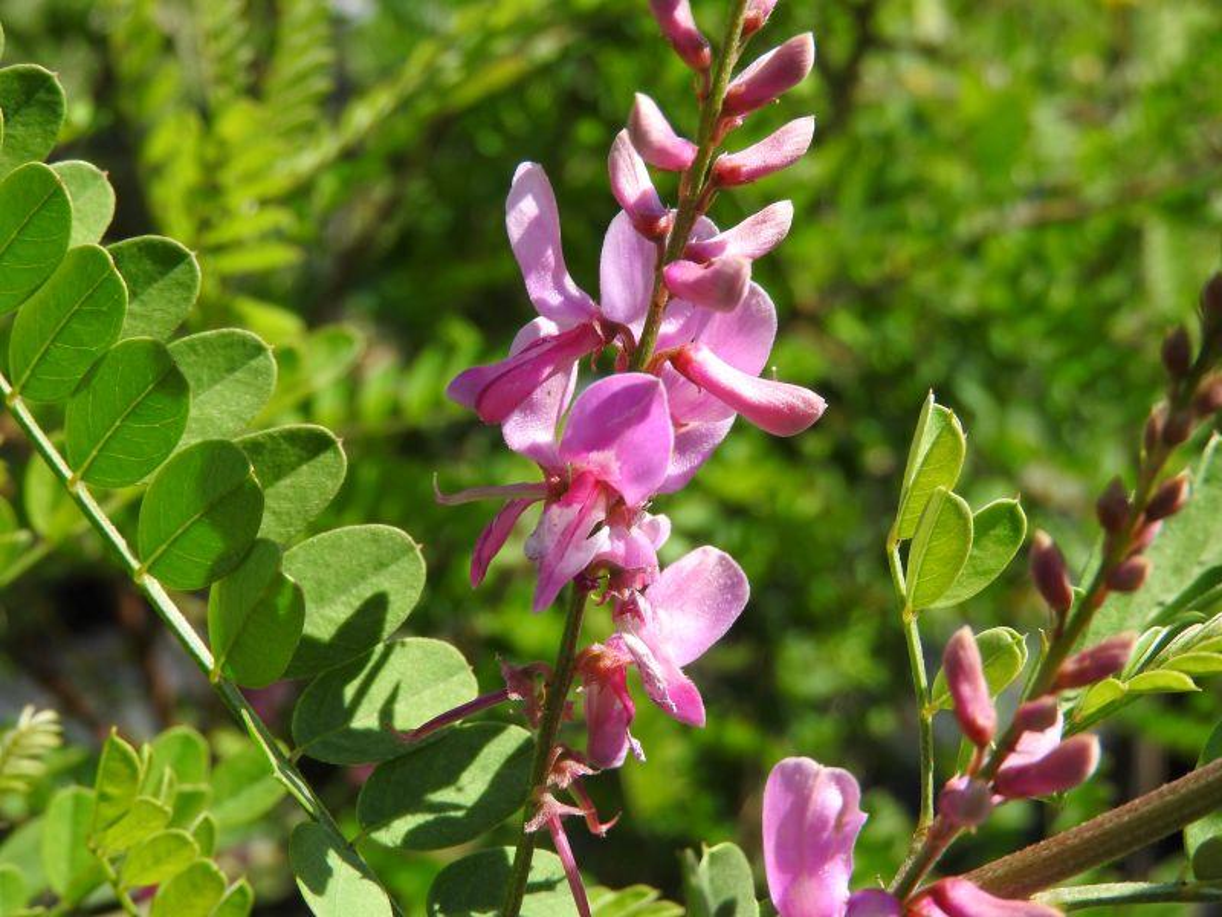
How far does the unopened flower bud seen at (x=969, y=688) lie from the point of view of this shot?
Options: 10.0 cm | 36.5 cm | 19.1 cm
19.1 cm
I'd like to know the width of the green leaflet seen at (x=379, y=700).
1.1 cm
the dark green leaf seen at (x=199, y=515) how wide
1.2 cm
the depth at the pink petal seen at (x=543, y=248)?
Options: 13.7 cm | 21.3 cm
21.3 cm
